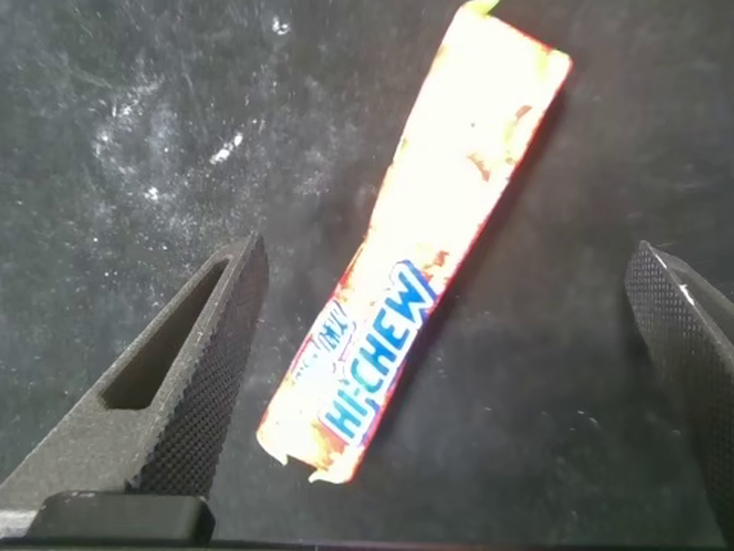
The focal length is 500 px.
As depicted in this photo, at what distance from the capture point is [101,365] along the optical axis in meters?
0.16

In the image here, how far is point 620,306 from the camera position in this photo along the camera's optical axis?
0.14 meters

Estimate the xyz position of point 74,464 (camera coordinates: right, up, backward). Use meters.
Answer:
(-0.040, -0.026, -0.072)

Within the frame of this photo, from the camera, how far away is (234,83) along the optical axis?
0.14 metres

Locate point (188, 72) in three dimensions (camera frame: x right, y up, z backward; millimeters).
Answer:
(-48, 55, -141)

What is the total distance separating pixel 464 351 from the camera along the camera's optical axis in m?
0.14

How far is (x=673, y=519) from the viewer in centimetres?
14.5

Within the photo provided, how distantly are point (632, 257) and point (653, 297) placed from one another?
18 mm

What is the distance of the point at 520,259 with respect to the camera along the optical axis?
13.7cm

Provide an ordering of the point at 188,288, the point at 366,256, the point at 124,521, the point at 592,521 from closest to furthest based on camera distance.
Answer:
the point at 124,521, the point at 188,288, the point at 366,256, the point at 592,521

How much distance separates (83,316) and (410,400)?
10.3cm

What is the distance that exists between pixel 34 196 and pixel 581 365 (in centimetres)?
16.8

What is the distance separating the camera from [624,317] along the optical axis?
0.14 meters

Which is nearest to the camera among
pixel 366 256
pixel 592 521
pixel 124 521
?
pixel 124 521

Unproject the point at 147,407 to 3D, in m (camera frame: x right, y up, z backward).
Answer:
(-0.036, -0.022, -0.084)

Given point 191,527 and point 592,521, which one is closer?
point 191,527

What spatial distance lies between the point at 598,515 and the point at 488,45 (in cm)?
14.0

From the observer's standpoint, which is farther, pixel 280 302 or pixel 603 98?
pixel 280 302

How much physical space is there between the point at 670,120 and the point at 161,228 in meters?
0.14

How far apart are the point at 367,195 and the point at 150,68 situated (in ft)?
0.23

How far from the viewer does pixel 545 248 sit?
0.445 ft

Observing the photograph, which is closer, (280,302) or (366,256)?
(366,256)

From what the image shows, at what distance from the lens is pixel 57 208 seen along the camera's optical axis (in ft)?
0.50
